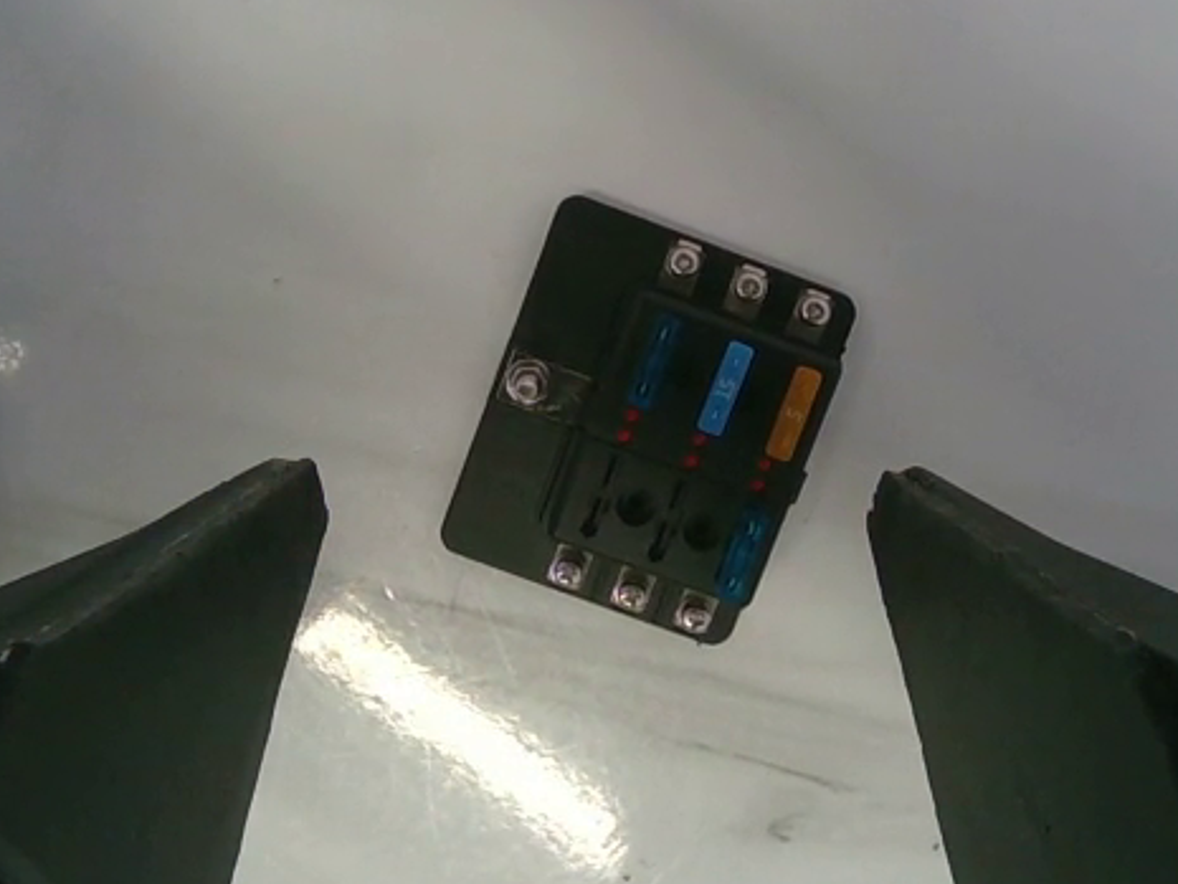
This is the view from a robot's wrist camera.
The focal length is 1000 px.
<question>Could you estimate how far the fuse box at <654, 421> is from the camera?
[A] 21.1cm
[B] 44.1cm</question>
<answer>A</answer>
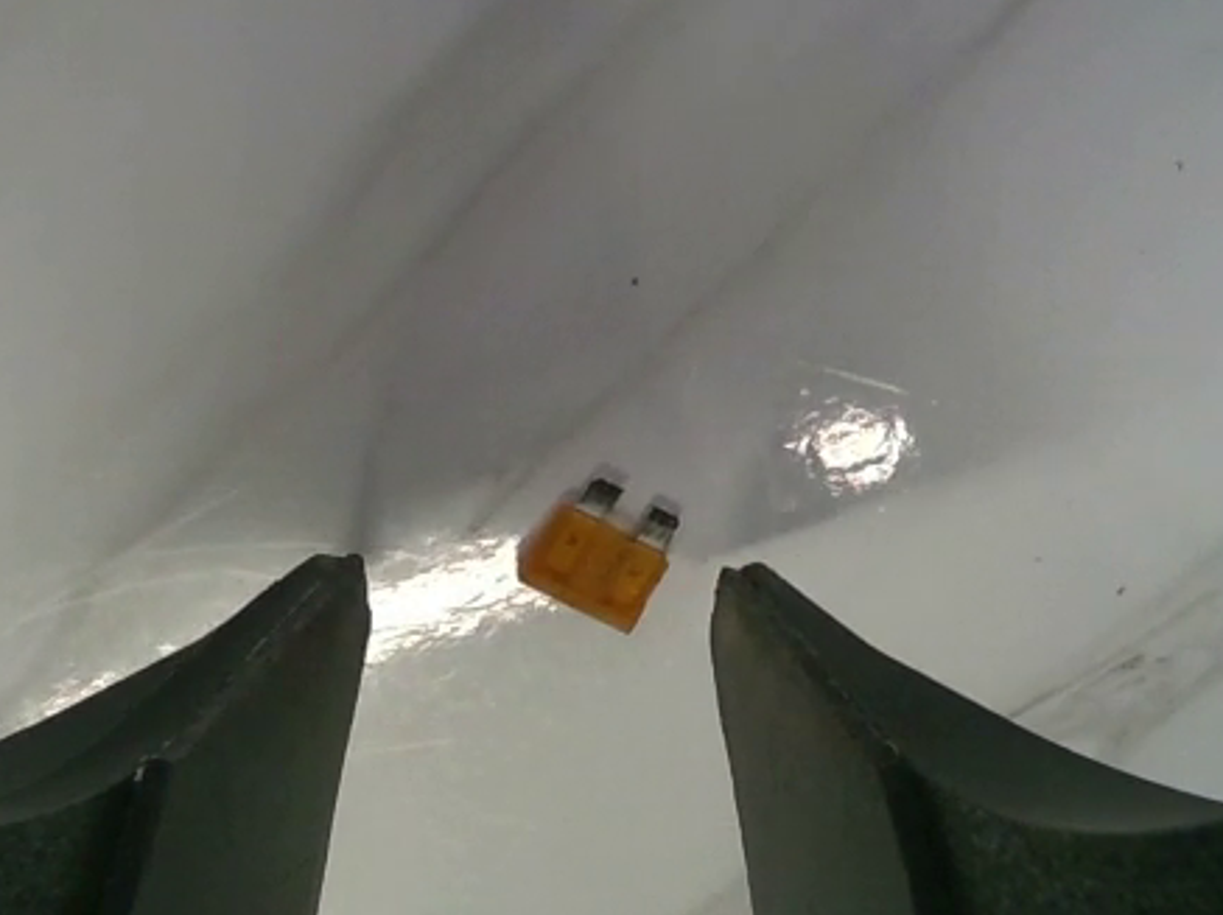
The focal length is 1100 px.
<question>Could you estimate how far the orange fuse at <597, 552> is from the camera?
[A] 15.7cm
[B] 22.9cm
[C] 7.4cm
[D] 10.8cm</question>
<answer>A</answer>
